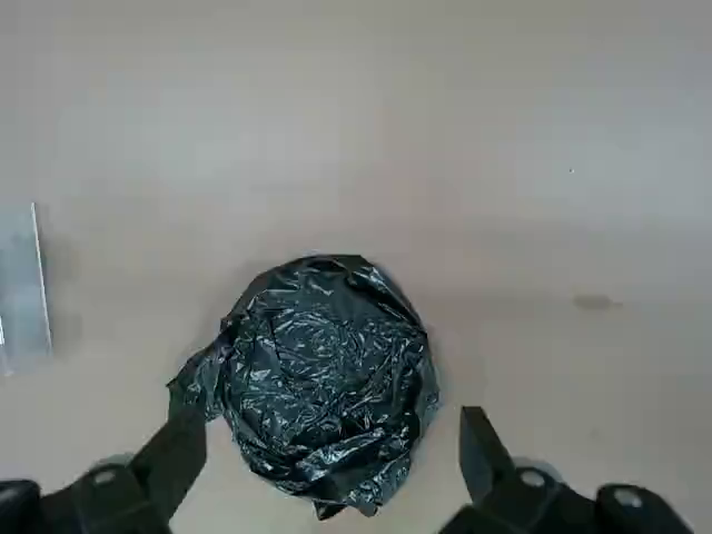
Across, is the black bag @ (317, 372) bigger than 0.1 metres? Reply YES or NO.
YES
